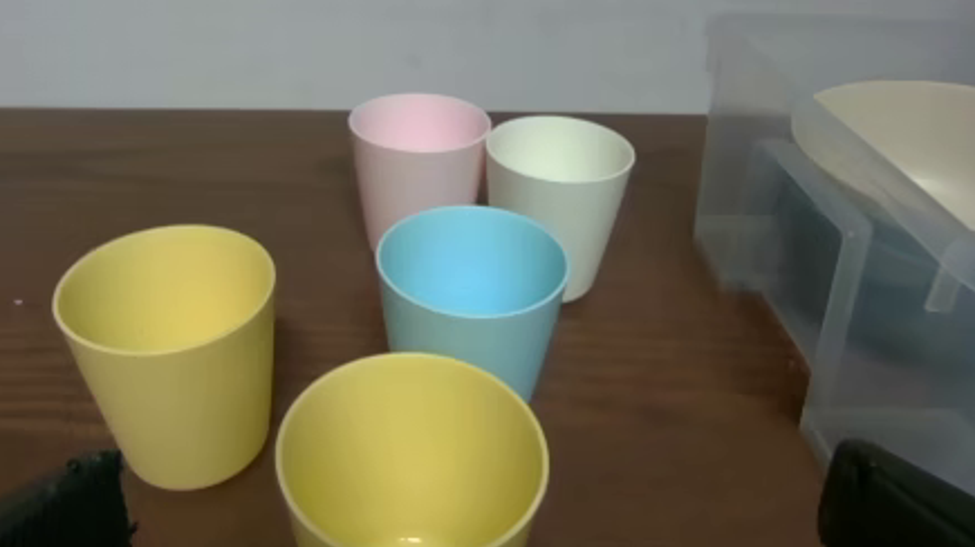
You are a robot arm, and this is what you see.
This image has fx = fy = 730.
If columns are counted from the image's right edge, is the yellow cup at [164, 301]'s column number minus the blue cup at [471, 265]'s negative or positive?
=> positive
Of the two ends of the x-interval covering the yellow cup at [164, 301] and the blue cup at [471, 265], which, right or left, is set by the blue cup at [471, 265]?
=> right
